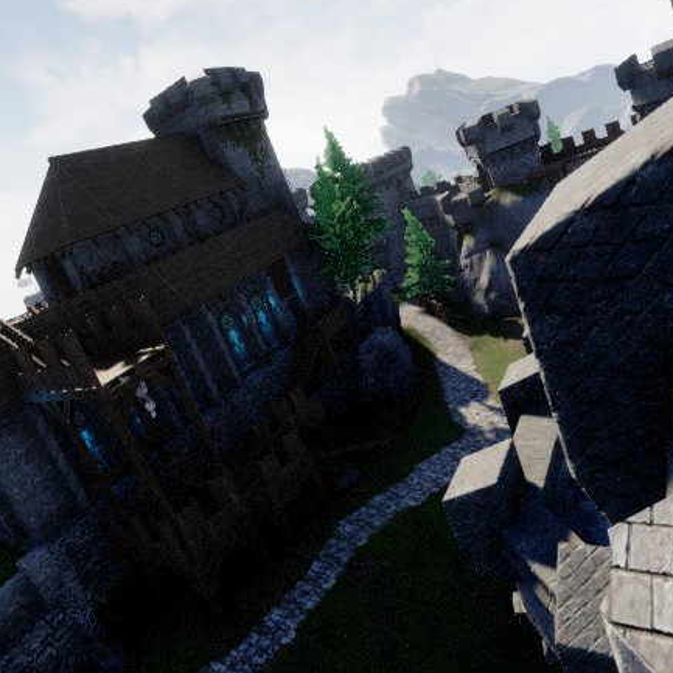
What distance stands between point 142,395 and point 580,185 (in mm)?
21808

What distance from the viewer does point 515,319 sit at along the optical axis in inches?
1790

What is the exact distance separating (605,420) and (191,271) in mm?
30728

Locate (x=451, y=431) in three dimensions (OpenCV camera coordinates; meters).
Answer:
(7.43, 5.98, 33.38)

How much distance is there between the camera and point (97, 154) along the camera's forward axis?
1251 inches

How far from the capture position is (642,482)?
232 cm

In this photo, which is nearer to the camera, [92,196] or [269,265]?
[92,196]

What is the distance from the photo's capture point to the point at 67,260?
2782 cm

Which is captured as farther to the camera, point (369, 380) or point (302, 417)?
point (369, 380)

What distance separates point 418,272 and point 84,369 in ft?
127

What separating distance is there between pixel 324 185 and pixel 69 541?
26.9 m

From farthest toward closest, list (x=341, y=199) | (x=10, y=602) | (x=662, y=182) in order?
1. (x=341, y=199)
2. (x=10, y=602)
3. (x=662, y=182)

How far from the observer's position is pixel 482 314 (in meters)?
49.3

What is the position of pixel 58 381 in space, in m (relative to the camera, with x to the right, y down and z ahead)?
(-10.75, 1.66, 19.11)

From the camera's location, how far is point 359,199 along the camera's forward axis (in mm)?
41244

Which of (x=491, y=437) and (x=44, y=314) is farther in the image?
(x=491, y=437)

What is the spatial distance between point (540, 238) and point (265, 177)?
4135 cm

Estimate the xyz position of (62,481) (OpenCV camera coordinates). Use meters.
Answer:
(-12.55, 6.49, 23.13)

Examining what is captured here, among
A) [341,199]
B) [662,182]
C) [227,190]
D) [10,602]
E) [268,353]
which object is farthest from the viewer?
[341,199]

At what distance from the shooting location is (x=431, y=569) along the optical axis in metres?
22.8

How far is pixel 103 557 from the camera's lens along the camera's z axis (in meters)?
23.4

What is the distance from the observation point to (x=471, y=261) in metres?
50.0

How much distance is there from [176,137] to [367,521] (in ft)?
100
